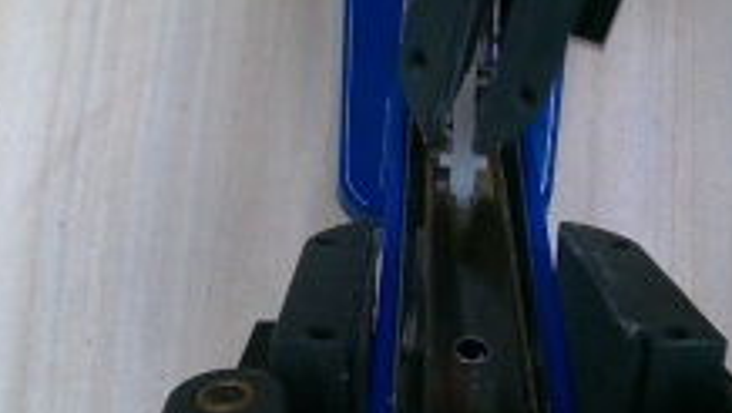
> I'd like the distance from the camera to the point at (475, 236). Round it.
The distance between the lens and the point at (475, 236) is 10 cm.
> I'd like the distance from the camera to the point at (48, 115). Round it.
The distance between the lens and the point at (48, 115) is 18 cm.
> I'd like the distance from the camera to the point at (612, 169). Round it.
The distance between the lens and the point at (612, 169) is 17 cm.
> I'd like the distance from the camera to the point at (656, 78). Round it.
The distance between the lens and the point at (656, 78) is 18 cm.
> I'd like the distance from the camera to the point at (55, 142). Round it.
The distance between the lens and the point at (55, 142) is 18 cm.
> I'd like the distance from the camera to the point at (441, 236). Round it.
The distance between the lens and the point at (441, 236) is 10 cm.
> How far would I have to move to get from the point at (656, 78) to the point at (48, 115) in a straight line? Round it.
distance from the point at (656, 78) to the point at (48, 115) is roughly 15 cm
